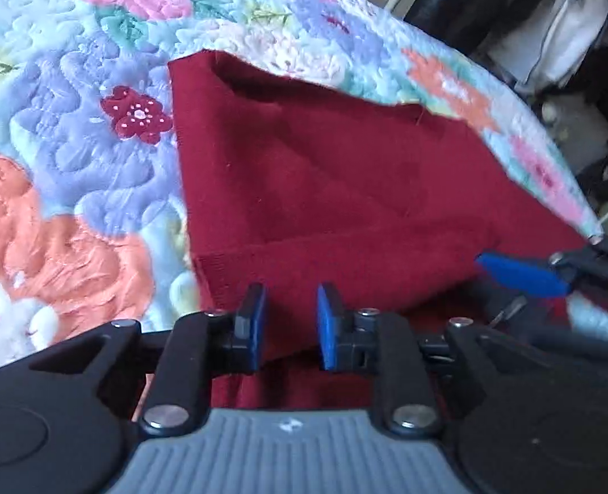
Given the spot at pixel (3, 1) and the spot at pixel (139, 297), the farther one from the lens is the spot at pixel (3, 1).
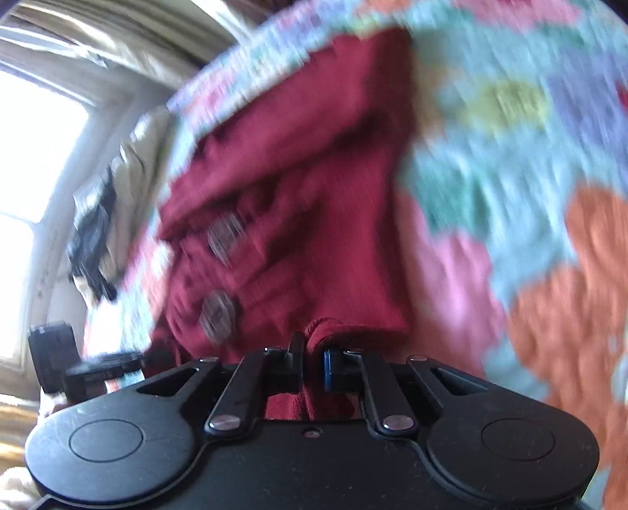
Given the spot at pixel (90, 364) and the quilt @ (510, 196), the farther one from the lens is the spot at pixel (90, 364).
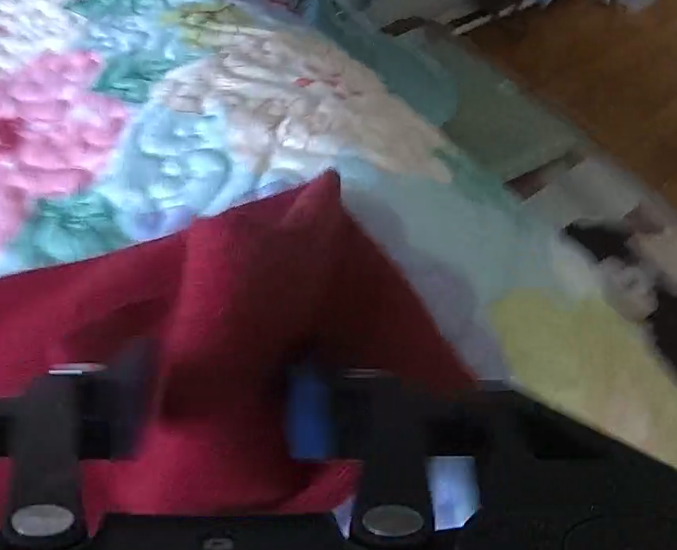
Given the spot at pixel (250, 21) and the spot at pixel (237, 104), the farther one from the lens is the spot at pixel (250, 21).
